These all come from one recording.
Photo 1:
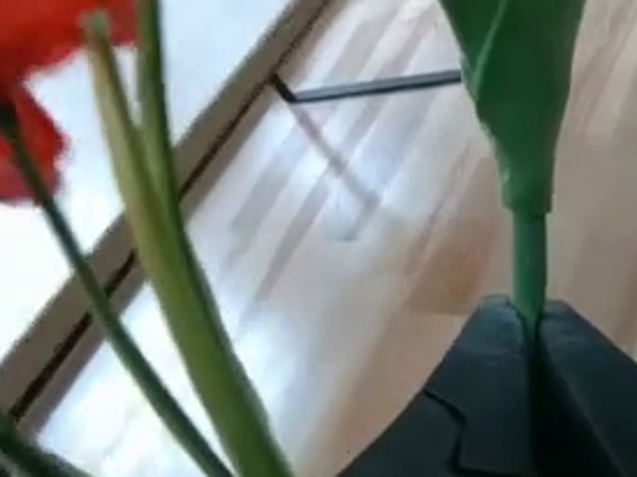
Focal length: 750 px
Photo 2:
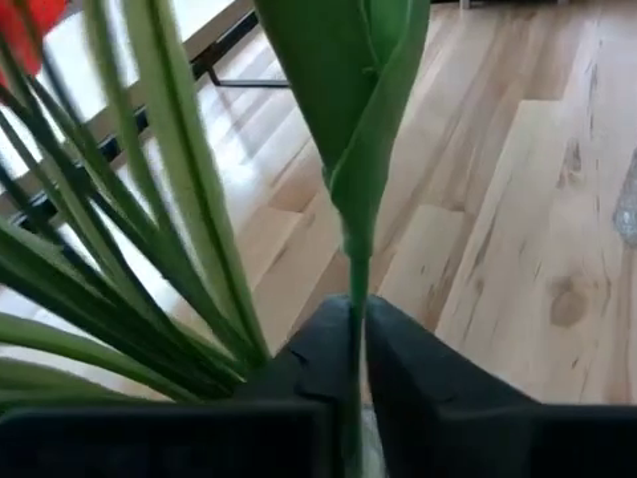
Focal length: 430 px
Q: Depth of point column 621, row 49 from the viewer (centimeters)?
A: Maybe 38.9 centimeters.
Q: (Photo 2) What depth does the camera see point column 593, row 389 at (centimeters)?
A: About 21.4 centimeters from the camera.
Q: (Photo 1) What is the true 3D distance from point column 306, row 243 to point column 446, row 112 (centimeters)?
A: Roughly 12.3 centimeters in a straight line.
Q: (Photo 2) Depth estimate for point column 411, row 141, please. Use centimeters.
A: I'd say 38.1 centimeters.
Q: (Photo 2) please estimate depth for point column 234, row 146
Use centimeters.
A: It's about 45.1 centimeters away.
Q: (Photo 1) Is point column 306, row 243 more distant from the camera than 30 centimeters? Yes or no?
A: yes
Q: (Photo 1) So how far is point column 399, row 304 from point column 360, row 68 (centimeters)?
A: 24.8 centimeters or so.
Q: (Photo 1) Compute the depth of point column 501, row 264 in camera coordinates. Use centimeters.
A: Roughly 36.2 centimeters.
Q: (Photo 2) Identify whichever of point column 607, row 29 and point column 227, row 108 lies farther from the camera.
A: Point column 227, row 108 is further away.
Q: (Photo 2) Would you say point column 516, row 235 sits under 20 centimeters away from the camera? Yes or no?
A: no
